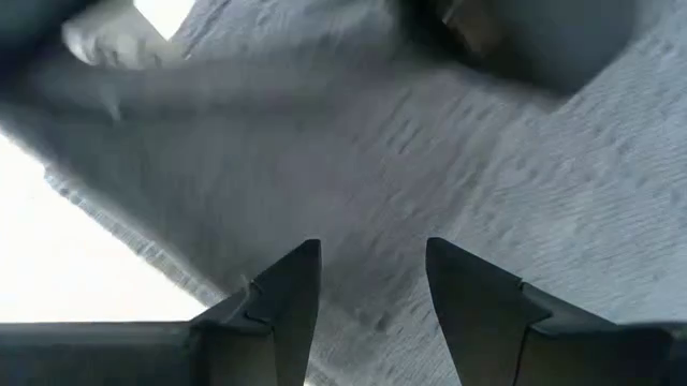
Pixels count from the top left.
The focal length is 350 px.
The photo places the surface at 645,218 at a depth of 12.8 centimeters.
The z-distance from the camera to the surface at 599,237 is 12.8 centimeters.
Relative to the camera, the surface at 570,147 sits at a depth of 13.3 centimeters.
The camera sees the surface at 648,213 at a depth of 12.8 centimeters.
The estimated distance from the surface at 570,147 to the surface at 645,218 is 3.7 centimeters.
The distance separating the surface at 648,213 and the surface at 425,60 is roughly 10.1 centimeters.
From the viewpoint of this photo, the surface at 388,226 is 12.4 centimeters away.
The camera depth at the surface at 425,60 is 12.9 centimeters.
